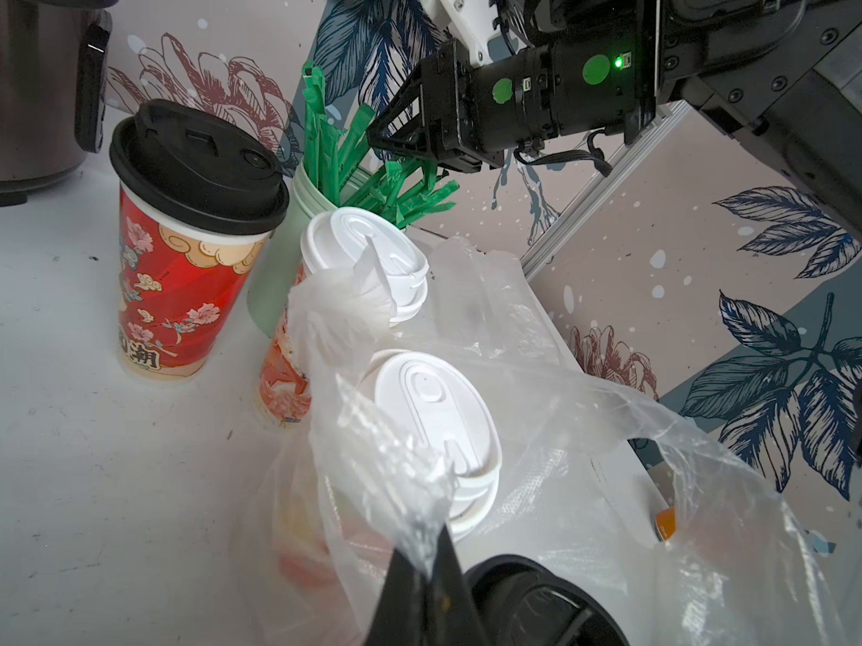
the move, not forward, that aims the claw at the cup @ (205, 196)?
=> left 107 millimeters; up 56 millimeters
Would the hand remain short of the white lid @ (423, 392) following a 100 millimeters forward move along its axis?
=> no
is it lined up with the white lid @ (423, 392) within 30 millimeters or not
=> yes
